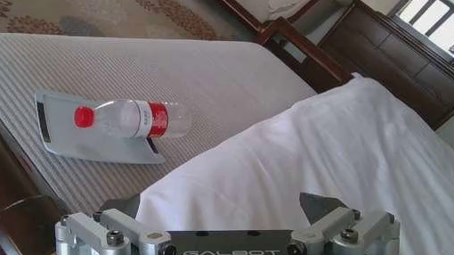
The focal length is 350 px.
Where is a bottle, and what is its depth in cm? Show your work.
Location: (124, 119)
Endpoints: (132, 137), (133, 100)
Size in the image = √((133 - 132)² + (137 - 100)²) = 37 px
Real size ≈ 6.0 cm
Distance from the camera = focal length × real size / size in the image = 350 × 6.0 / 37 = 56.8 cm
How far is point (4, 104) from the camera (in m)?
0.504
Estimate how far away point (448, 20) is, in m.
2.920
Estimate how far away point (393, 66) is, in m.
2.807
